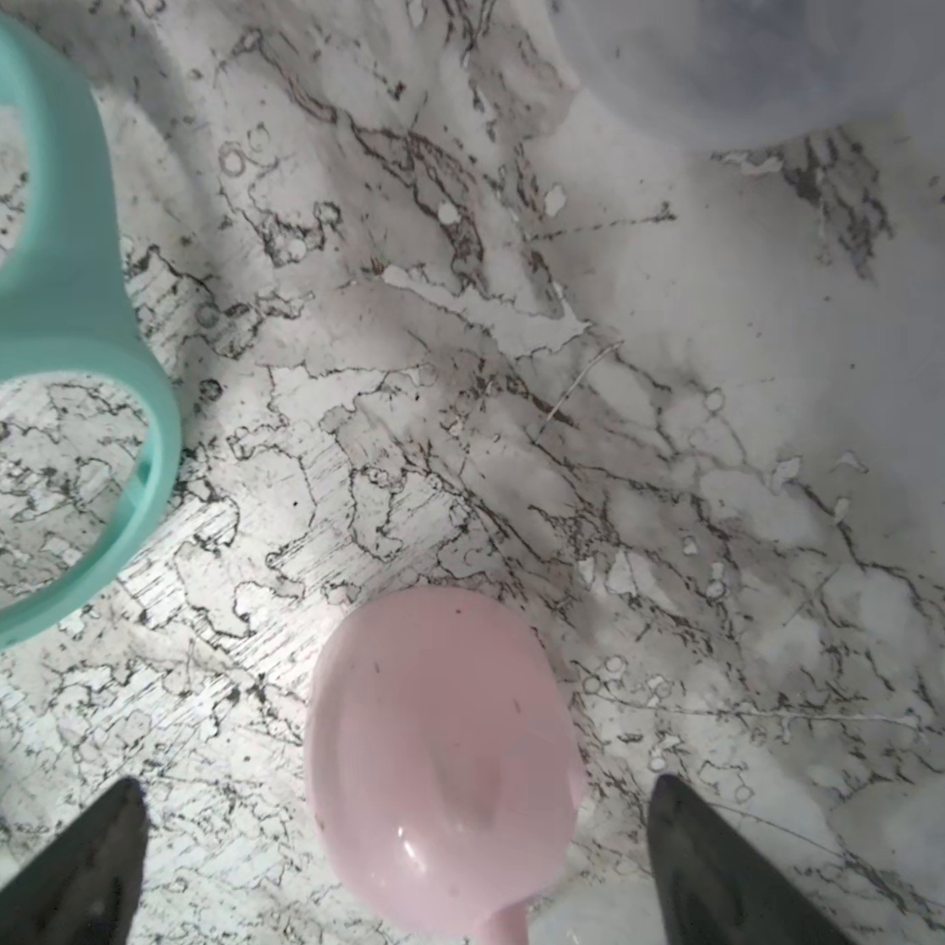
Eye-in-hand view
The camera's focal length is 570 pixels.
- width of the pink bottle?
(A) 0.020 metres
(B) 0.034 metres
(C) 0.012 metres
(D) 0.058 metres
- (D) 0.058 metres
